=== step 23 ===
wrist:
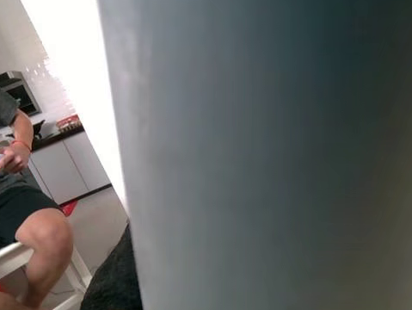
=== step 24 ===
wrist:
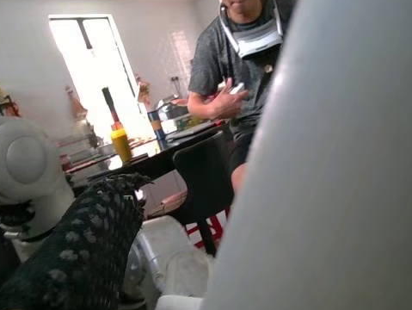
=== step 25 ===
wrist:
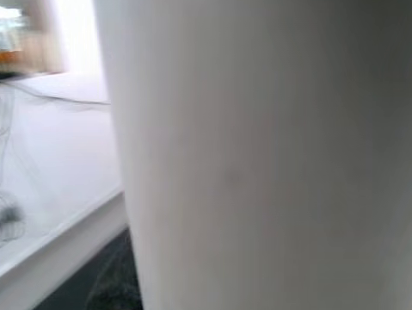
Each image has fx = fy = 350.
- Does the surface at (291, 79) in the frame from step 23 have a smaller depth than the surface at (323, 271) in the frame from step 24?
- yes
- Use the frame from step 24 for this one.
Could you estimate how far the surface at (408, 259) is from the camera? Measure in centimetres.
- 6.4 cm
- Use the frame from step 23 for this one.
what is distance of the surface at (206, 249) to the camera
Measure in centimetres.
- 5.5 cm
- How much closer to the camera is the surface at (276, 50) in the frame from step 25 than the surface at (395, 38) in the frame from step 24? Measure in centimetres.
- 2.9 cm
